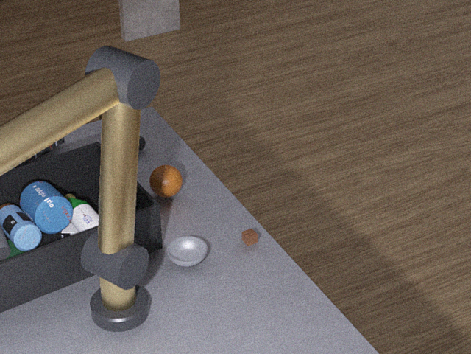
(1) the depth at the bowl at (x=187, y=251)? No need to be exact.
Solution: 6 ft
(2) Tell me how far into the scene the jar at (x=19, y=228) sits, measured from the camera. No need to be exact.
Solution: 6 ft
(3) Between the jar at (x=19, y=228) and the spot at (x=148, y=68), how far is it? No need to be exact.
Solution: 2 ft
